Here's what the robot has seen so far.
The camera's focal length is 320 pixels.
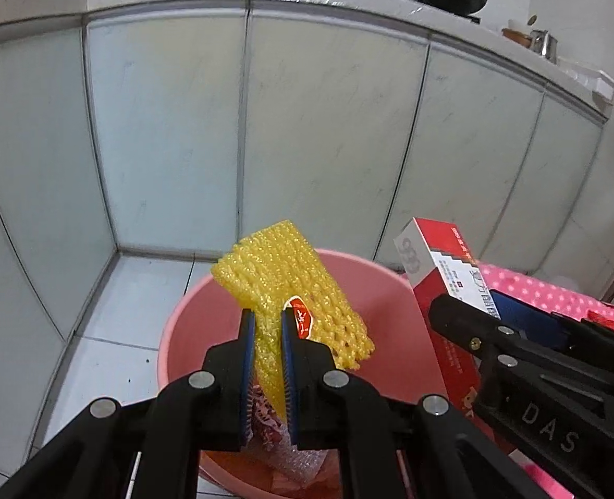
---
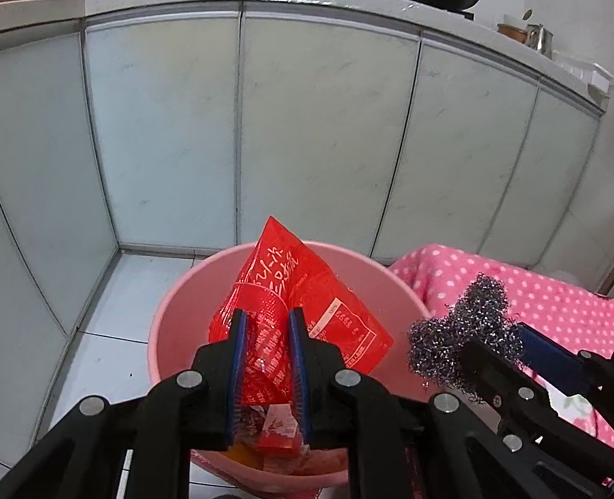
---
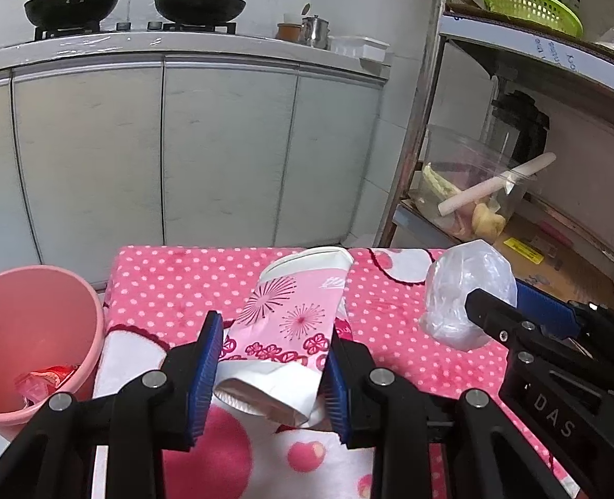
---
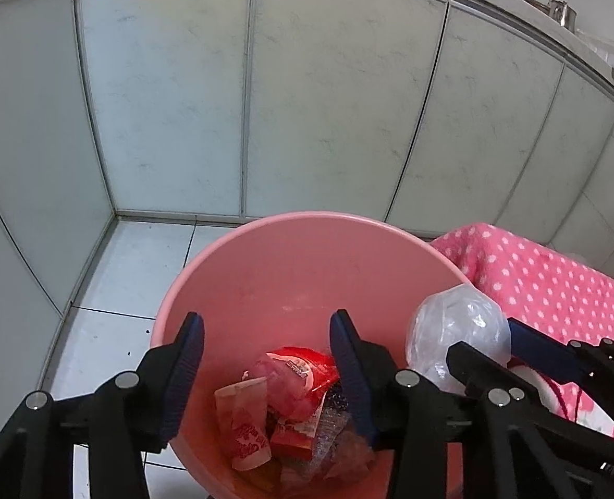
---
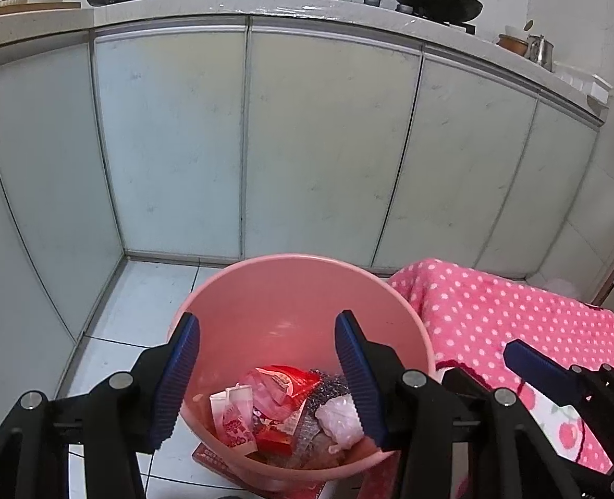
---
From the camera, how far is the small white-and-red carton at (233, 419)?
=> 30.7 centimeters
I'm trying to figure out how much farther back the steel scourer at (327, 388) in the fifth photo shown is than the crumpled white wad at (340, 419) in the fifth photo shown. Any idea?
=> 5.5 centimeters
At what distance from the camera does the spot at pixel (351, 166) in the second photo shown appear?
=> 76.9 centimeters
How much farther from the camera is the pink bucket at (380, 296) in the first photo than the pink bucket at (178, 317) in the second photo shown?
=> 4.8 centimeters
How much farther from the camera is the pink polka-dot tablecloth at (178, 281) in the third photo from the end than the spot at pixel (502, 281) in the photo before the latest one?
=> 12.4 centimeters
